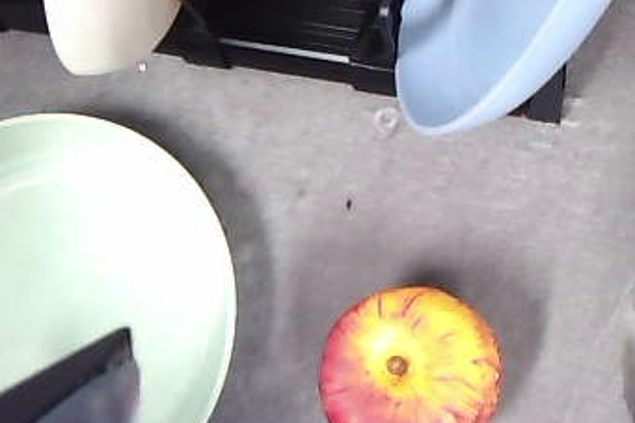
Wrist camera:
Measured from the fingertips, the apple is 0.185 m away.
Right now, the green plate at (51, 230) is 0.326 m from the gripper tips.
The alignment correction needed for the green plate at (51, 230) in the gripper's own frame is 0.165 m to the left and 0.096 m down.
